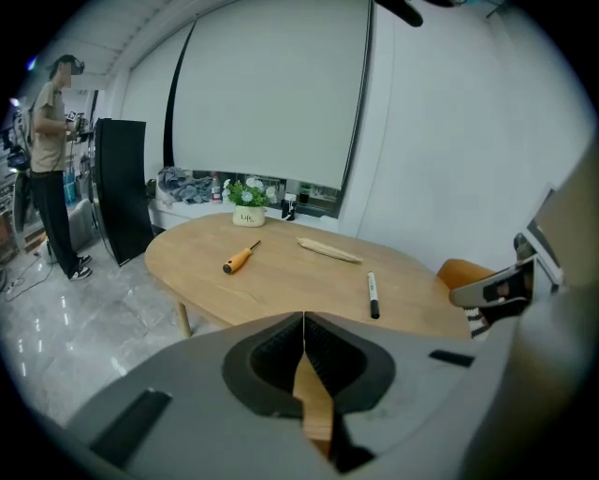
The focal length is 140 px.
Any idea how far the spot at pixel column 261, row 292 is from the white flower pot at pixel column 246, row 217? Approximately 33.3cm.
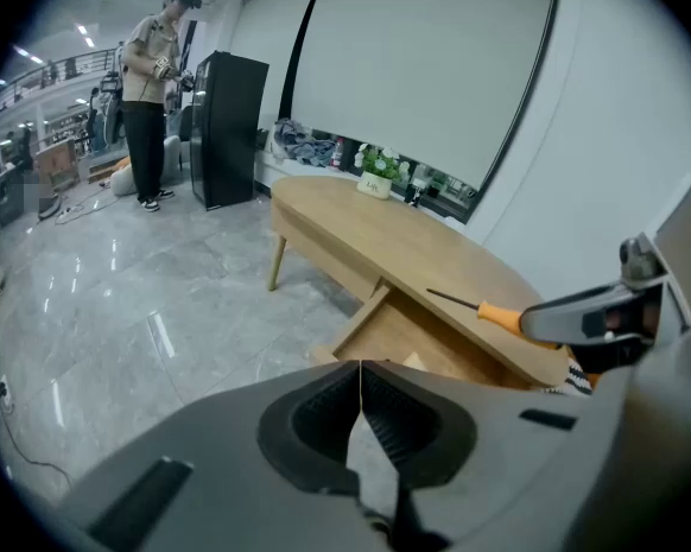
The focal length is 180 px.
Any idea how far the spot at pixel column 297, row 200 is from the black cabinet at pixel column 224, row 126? Approximately 110.3cm.
